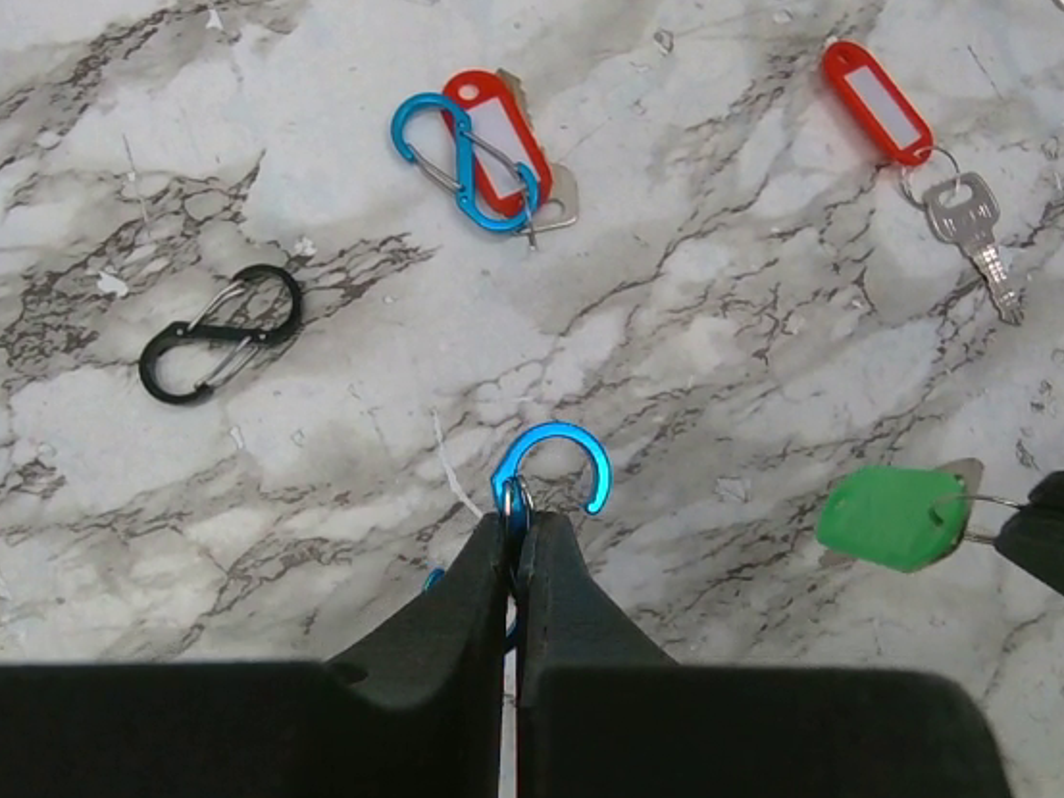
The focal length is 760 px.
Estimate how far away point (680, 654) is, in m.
0.23
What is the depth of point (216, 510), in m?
0.21
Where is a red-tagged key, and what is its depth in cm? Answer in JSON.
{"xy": [862, 81], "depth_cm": 24.5}
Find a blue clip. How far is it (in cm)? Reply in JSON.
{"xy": [460, 185], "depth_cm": 22.3}
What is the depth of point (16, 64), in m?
0.22
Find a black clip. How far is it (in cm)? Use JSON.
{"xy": [181, 331], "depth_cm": 21.1}
